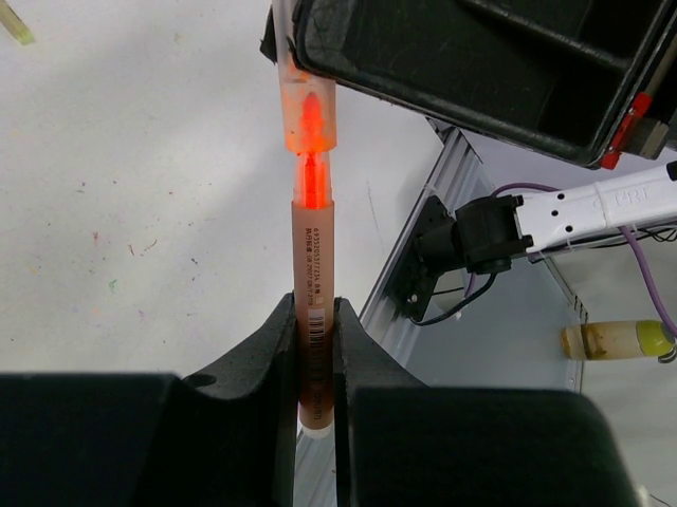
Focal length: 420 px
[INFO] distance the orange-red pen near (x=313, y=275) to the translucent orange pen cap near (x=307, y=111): 4.2 cm
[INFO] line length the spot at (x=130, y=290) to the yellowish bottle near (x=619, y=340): 83.0 cm
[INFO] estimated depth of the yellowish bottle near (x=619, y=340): 76.6 cm
